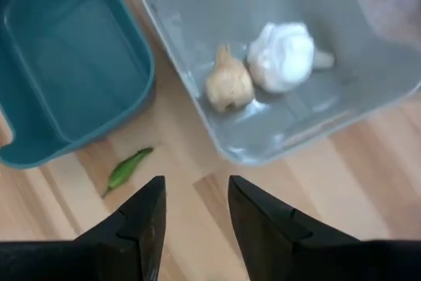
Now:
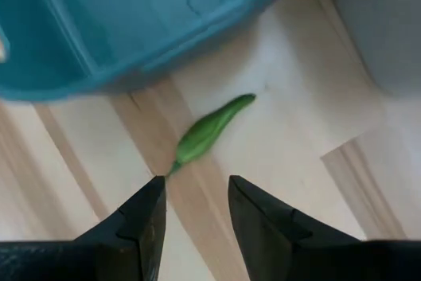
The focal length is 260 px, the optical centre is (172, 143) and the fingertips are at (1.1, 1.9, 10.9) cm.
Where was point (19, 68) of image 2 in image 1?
[21, 148]
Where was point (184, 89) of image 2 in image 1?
[114, 143]
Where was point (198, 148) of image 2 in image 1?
[118, 179]
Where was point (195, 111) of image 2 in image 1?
[119, 156]
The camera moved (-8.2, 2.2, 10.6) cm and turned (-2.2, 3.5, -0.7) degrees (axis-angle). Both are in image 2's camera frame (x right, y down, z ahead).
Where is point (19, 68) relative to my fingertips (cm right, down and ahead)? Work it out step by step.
Match in image 1: (21, 148)
Lens distortion: small
Corrected for the turn = (21, 148) rotated by (2.2, -3.5, 0.7) degrees = (-1, 136)
Disparity in y = 136 − 68 = 68 px
Pixels from centre = 136 − 143 = -7 px
Depth = (focal length × move down − pixels from centre × move ahead) ÷ disparity = (260 × 2.2 − (-7) × 10.6) ÷ 68 = (572 − (-74.2)) ÷ 68 = 646.2 ÷ 68 = 9.5 cm
Right of the camera = (x − centre x) × depth ÷ focal length = (19 − 172) × 9.5 ÷ 260 = -5.6 cm
Down from the camera = (y − centre y) × depth ÷ focal length = (68 − 143) × 9.5 ÷ 260 = -2.7 cm
Offset = (right, down, depth) − fingertips = (-5.6, -2.7, 9.5) − (1.1, 1.9, 10.9) = (-6.7, -4.6, -1.4) cm
Between the fingers? no
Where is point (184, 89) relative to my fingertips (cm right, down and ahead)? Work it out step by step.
Match in image 1: (114, 143)
Lens distortion: small
Corrected for the turn = (114, 143) rotated by (2.2, -3.5, 0.7) degrees = (97, 132)
Disparity in x = 97 − 184 = -87 px
Pixels from centre = 97 − 172 = -75 px
Depth = (focal length × move right − pixels from centre × move ahead) ÷ disparity = (260 × (-8.2) − (-75) × 10.6) ÷ (-87) = (-2132 − (-795)) ÷ (-87) = -1337 ÷ (-87) = 15.4 cm
Right of the camera = (x − centre x) × depth ÷ focal length = (184 − 172) × 15.4 ÷ 260 = 0.7 cm
Down from the camera = (y − centre y) × depth ÷ focal length = (89 − 143) × 15.4 ÷ 260 = -3.2 cm
Offset = (right, down, depth) − fingertips = (0.7, -3.2, 15.4) − (1.1, 1.9, 10.9) = (-0.4, -5.1, 4.5) cm
Between the fingers? no
